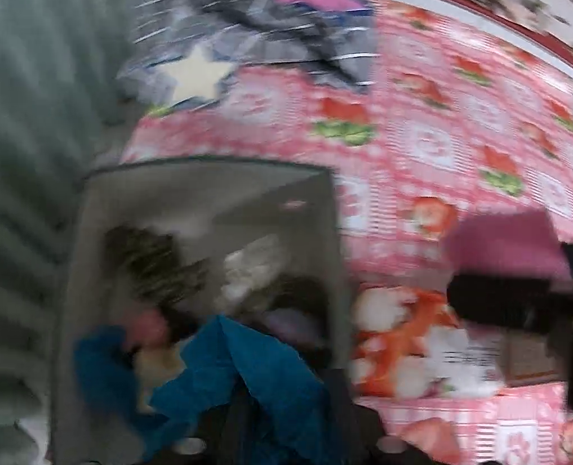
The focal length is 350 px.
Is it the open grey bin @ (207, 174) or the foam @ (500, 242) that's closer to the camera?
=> The foam.
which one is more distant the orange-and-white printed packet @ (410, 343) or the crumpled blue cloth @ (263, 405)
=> The orange-and-white printed packet.
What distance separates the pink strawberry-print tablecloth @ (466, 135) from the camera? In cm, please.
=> 45.6 cm.
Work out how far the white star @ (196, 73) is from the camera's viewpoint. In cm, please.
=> 41.3 cm.
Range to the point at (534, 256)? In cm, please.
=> 11.7 cm.
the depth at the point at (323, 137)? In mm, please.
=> 412 mm.
